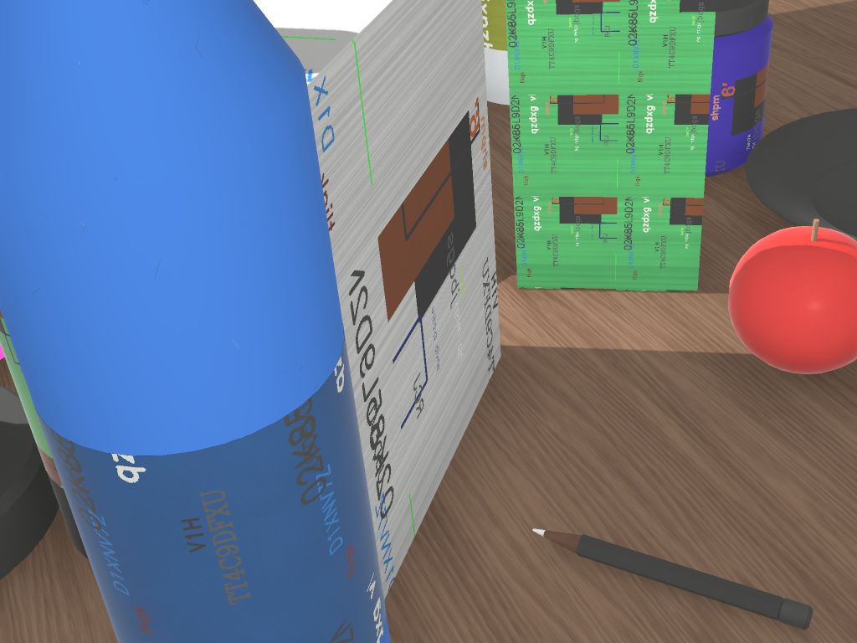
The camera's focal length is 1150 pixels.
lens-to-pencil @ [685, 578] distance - 43 centimetres.
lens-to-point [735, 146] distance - 69 centimetres.
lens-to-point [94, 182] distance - 24 centimetres.
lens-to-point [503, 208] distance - 69 centimetres.
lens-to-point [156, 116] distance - 25 centimetres.
